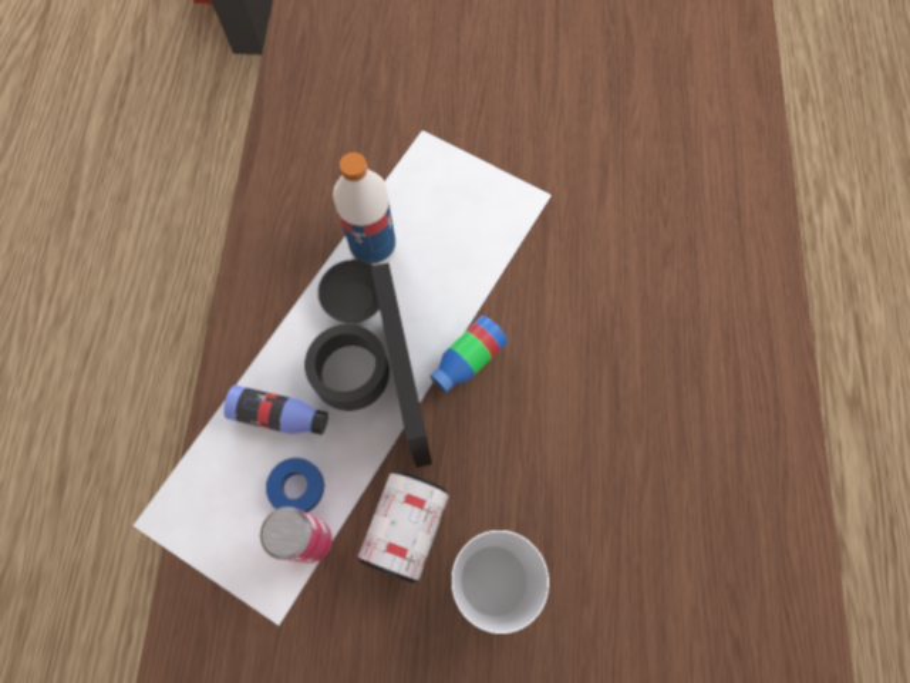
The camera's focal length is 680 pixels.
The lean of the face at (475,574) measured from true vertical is 90°.
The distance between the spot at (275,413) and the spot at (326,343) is 10.7 cm.
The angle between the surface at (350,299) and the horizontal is 0°.
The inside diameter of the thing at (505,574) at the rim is 9.6 cm.
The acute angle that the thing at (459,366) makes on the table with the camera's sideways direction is 45°.
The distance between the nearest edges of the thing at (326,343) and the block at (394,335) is 0.8 cm.
